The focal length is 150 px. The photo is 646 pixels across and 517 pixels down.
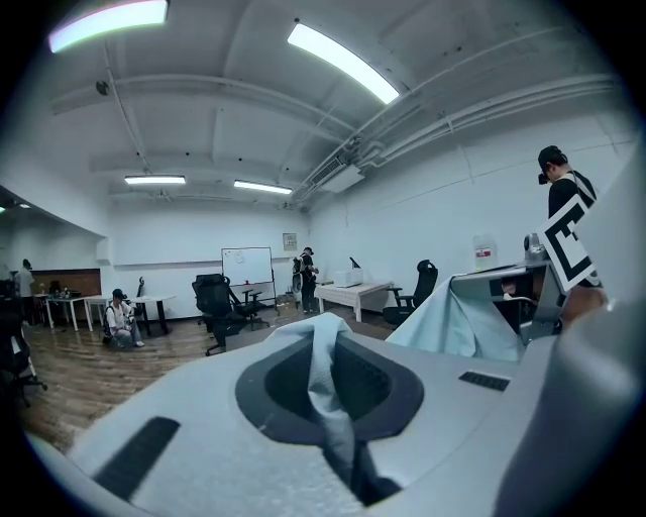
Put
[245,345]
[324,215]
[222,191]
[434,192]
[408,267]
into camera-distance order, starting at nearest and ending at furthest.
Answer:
[245,345], [434,192], [408,267], [222,191], [324,215]

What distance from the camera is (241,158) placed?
8.554 feet

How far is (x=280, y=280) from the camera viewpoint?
438.6 cm

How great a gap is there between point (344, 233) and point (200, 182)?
3.698 meters

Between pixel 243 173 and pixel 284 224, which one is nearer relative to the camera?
pixel 243 173

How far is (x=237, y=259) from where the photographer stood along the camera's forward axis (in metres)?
3.399

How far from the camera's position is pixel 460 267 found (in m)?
1.707

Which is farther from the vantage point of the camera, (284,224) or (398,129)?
(284,224)

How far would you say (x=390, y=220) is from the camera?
2662mm

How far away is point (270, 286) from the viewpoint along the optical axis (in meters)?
3.901

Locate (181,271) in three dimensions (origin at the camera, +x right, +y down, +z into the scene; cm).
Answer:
(-345.3, 37.6, 296.6)

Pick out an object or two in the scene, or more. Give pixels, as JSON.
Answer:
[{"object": "tablecloth", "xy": [324, 374]}]

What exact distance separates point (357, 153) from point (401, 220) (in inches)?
56.50

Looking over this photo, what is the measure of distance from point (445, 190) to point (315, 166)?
2.665 metres

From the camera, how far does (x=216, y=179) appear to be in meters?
2.906

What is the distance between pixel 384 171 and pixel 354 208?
1.026 meters

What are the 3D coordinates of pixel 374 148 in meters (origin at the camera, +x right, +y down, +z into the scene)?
(0.855, -1.737, 2.123)

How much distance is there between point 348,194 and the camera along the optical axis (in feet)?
11.497
